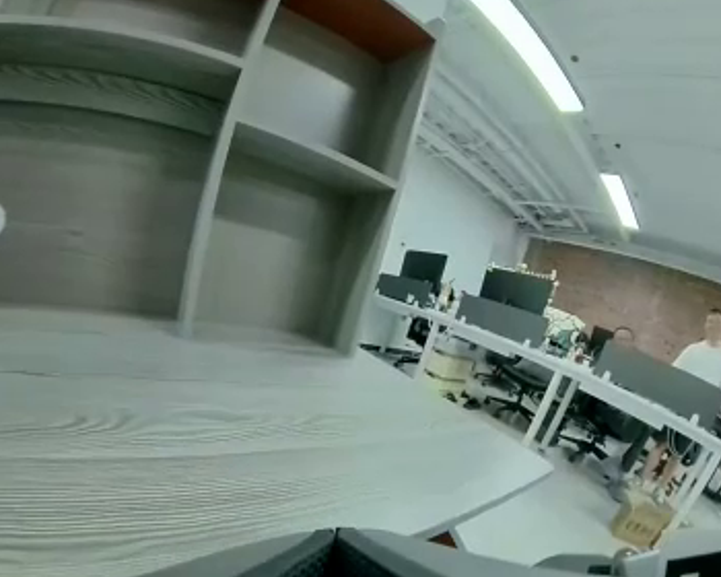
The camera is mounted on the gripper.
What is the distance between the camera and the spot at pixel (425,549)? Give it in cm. 7.3 centimetres
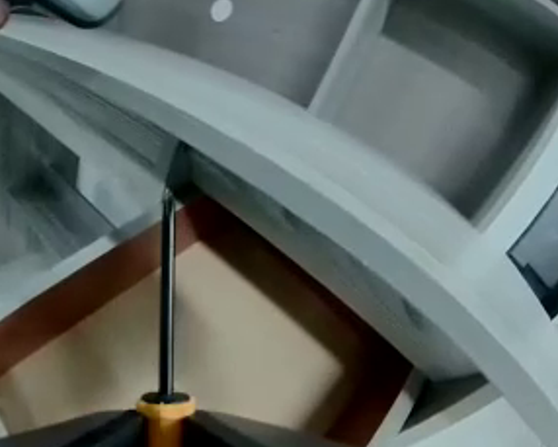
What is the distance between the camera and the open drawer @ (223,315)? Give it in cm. 21.0 centimetres
